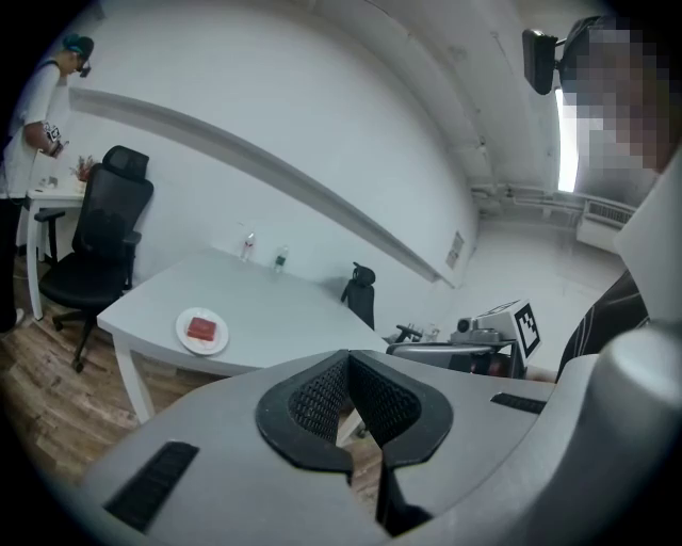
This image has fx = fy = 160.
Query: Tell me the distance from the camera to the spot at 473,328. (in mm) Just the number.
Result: 183
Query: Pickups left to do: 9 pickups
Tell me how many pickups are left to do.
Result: There are 9 pickups left to do.
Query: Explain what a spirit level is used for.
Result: A spirit level is used to check whether a surface is perfectly horizontal or vertical.
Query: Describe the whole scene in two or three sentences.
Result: A gripper with black, textured fingers is in front of a white table in a white-walled room with a wood-look floor. On the table are a white plate with a red item on it and two clear bottles. Black office chairs stand nearby, one person stands at another table on the left, and another person is close by on the right.
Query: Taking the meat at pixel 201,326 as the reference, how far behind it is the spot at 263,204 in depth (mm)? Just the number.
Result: 760
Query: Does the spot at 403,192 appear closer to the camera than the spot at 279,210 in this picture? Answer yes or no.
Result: No.
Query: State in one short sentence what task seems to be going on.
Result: Someone seems to be using a gripper to handle items on a table, perhaps the red item on the plate.
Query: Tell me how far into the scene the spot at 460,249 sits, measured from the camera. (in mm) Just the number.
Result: 2387
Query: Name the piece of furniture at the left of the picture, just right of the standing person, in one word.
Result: Chair
